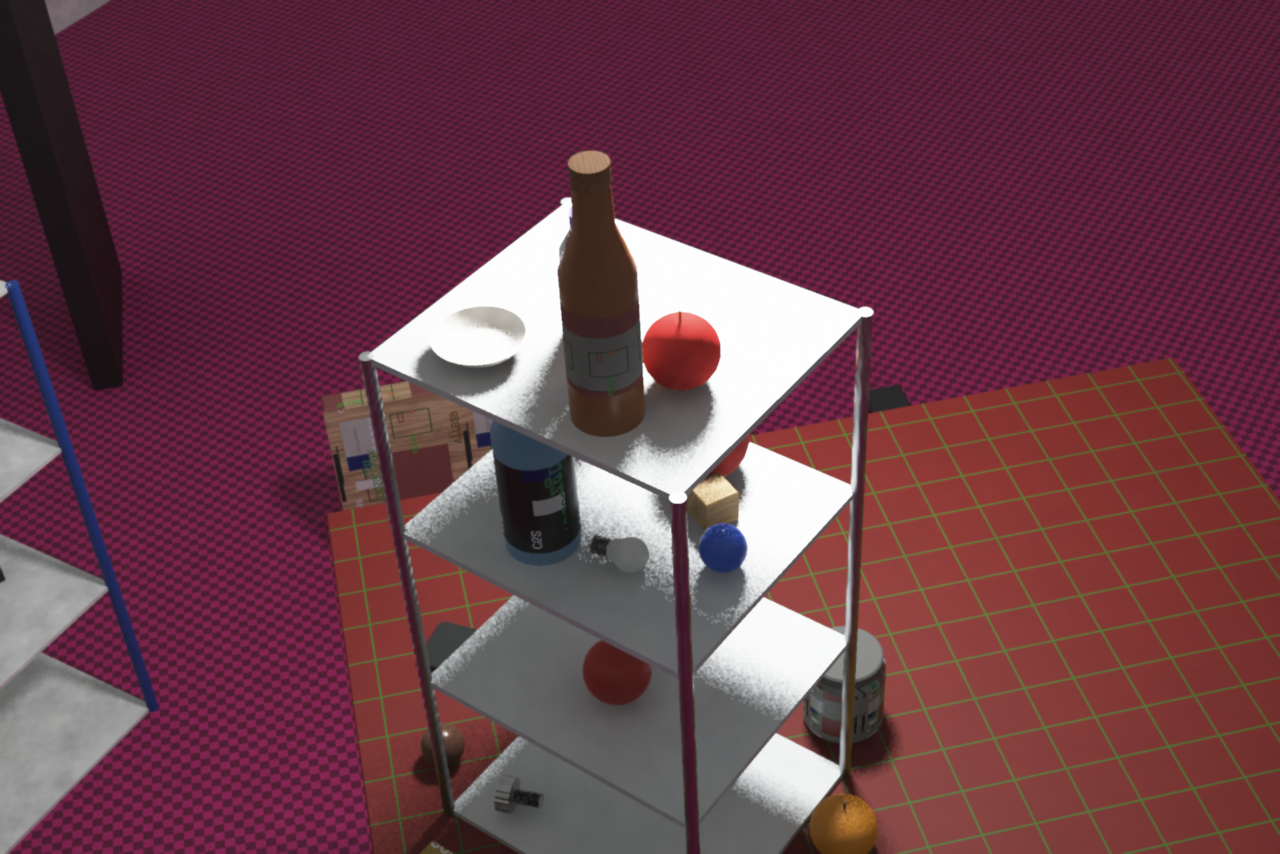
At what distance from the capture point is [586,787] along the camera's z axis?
6.205 ft

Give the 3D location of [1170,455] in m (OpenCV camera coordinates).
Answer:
(0.666, 0.036, 2.256)

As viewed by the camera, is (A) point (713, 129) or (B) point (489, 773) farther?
(A) point (713, 129)

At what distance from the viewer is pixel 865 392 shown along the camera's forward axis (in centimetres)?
155.5

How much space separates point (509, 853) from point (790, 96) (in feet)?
10.359

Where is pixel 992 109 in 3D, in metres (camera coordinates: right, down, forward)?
(0.897, -0.808, 4.576)

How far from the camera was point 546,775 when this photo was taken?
6.253ft

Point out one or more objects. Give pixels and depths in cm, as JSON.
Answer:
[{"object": "cube", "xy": [713, 502], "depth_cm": 158.1}]

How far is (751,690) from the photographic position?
1720 mm

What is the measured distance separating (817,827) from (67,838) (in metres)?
1.642

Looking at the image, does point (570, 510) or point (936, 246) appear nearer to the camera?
point (570, 510)

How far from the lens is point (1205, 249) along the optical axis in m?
4.071

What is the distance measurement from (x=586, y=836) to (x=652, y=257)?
0.630 metres

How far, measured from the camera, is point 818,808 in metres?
1.803

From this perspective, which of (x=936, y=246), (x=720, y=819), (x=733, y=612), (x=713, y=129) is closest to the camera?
(x=733, y=612)

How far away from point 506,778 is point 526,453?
503 mm

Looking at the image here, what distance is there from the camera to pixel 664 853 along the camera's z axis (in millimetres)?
1823

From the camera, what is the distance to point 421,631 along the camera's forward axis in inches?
66.97
